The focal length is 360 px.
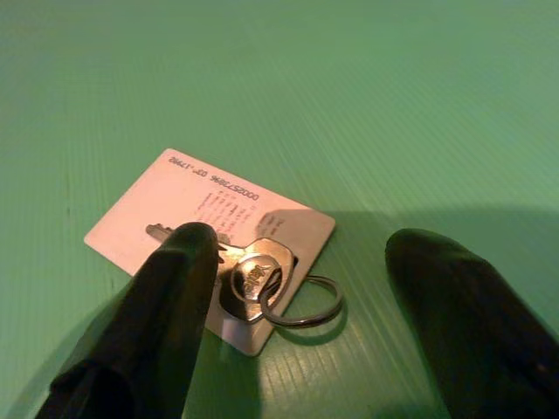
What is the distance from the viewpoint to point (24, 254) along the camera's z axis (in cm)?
13.9

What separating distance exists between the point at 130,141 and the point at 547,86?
17.7cm

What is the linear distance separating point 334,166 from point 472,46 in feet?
0.293

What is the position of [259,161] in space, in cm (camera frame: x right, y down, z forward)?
(-0.9, -2.0, 14.4)

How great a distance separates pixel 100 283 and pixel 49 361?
2.8 cm

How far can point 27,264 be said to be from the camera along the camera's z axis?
0.136 meters

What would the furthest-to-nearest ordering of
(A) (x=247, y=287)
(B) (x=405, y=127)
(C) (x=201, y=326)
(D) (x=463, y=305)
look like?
(B) (x=405, y=127), (A) (x=247, y=287), (C) (x=201, y=326), (D) (x=463, y=305)

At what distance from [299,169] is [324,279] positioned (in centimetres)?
4.7

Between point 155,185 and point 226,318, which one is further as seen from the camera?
point 155,185

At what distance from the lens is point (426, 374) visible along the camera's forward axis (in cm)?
9.4

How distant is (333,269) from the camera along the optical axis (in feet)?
0.375

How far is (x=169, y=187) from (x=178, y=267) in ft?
0.245

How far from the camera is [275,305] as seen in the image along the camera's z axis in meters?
0.107

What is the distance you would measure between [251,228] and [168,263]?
5.2cm

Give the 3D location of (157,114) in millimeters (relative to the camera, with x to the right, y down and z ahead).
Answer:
(-59, -47, 170)

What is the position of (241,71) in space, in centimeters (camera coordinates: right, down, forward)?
(-2.0, -7.0, 17.7)

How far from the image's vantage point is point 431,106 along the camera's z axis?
0.475 ft

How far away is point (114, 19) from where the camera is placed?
8.96 inches

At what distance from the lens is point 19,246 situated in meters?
0.141

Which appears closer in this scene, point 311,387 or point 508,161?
point 311,387

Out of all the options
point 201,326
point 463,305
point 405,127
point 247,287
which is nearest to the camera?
point 463,305

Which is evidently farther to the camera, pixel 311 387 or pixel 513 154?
pixel 513 154

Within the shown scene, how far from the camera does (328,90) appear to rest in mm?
159
